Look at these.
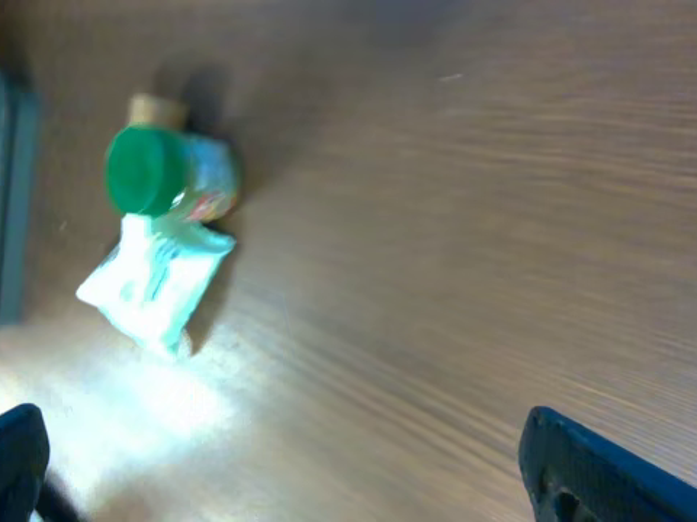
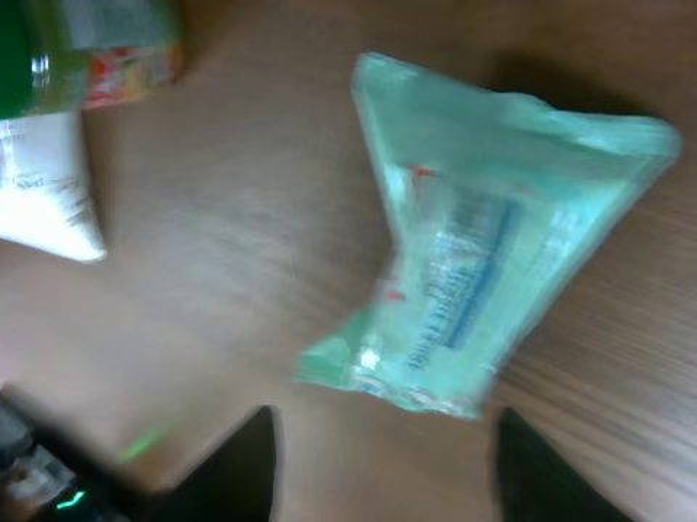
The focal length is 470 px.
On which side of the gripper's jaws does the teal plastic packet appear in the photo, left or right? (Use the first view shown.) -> Left
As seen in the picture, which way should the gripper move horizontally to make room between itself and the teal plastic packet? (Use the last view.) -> Left
